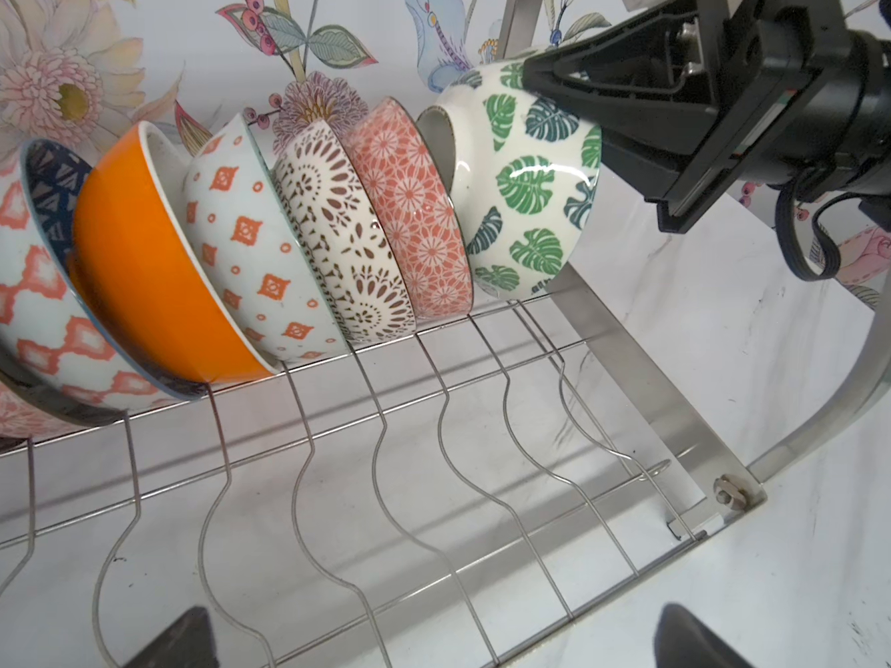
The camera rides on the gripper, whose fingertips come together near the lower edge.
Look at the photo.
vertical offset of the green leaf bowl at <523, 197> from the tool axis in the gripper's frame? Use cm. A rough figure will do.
It's 7 cm up in the gripper's frame.

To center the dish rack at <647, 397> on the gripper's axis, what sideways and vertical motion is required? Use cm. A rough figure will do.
Move the gripper 11 cm to the right and 3 cm down.

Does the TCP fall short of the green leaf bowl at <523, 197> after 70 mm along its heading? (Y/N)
Y

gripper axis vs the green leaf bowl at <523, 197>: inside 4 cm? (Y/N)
N

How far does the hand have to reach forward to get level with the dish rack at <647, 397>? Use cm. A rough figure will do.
Close to 15 cm.

